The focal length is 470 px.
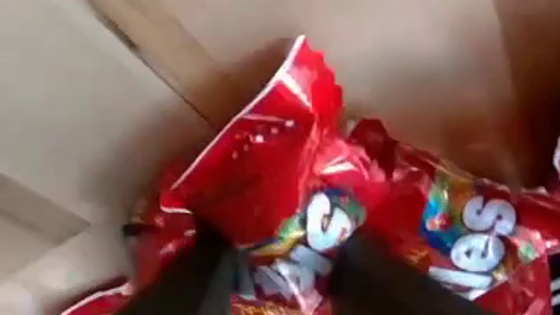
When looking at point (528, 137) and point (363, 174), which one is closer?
point (363, 174)

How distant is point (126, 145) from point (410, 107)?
2.17 inches

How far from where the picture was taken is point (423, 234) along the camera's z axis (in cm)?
9.8

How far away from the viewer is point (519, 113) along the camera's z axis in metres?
0.105

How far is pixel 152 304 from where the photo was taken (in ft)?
0.215

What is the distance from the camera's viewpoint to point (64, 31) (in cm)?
6.5

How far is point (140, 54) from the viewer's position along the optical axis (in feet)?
0.235

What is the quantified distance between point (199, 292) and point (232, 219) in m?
0.018

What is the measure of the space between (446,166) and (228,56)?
0.163 ft

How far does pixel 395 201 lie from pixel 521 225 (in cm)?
2.7

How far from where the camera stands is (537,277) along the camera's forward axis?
110mm

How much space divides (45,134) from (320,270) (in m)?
0.057

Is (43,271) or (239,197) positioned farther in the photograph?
(43,271)

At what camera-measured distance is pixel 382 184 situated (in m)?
0.093

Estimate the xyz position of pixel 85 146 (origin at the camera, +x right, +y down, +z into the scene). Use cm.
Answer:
(-3.5, -0.2, 8.1)

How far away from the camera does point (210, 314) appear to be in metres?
0.071

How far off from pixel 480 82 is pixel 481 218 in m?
0.027

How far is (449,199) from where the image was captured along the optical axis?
0.096m

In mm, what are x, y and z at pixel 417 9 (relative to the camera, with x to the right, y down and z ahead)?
(22, -24, 79)

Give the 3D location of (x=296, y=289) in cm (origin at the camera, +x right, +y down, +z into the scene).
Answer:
(0.3, 2.6, 9.3)

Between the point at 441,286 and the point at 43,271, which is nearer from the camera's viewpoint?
the point at 441,286
